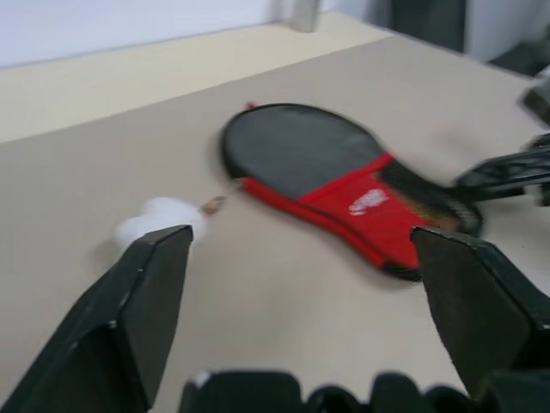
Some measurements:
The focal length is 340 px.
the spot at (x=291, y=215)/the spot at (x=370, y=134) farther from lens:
spot at (x=370, y=134)
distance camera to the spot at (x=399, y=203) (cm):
30.7
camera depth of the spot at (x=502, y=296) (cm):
6.5
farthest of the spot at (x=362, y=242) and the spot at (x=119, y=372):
spot at (x=362, y=242)
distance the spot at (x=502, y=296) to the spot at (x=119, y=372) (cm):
7.5
